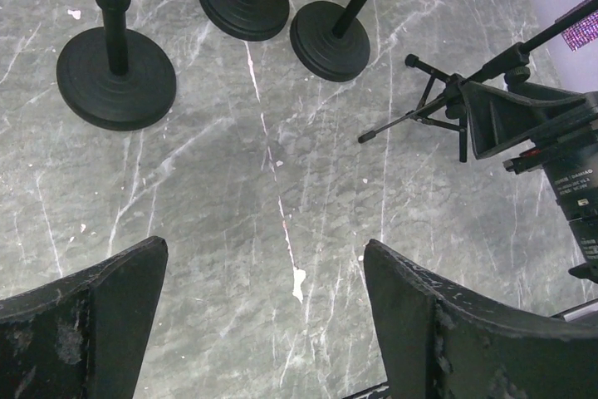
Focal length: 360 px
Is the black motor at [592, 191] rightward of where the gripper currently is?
Yes.
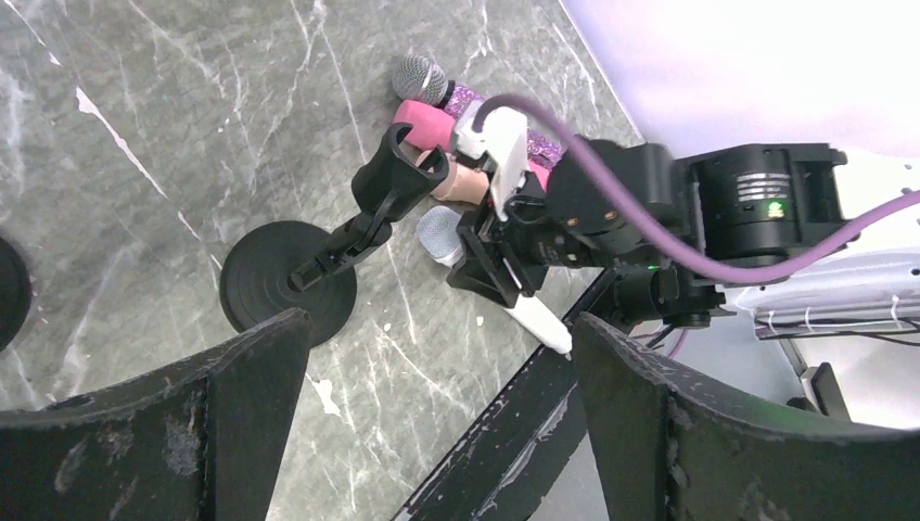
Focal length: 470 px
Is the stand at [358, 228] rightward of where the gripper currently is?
No.
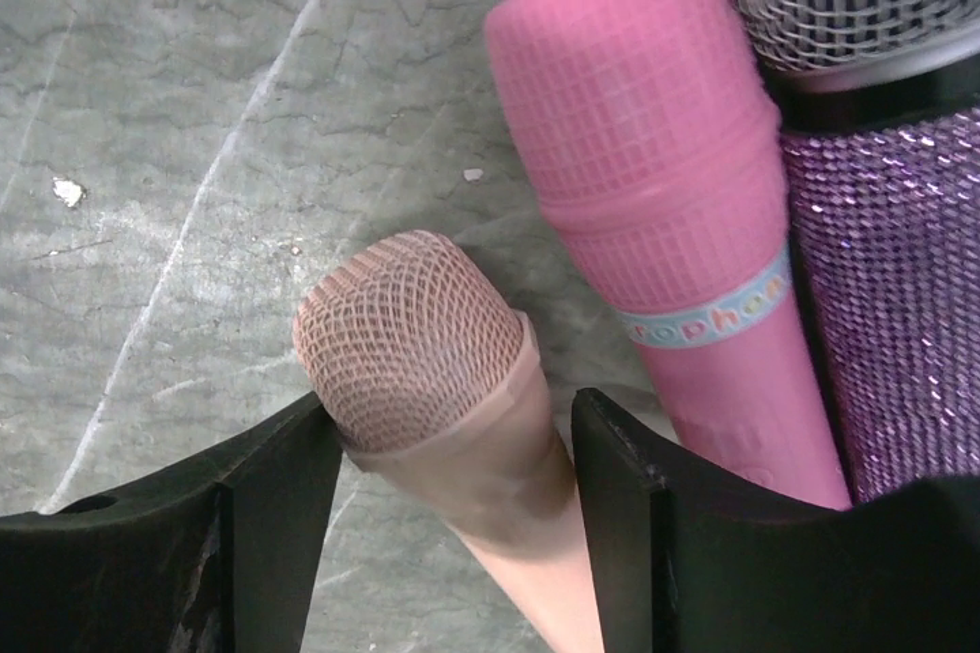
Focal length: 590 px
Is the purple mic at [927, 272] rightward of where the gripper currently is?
Yes.
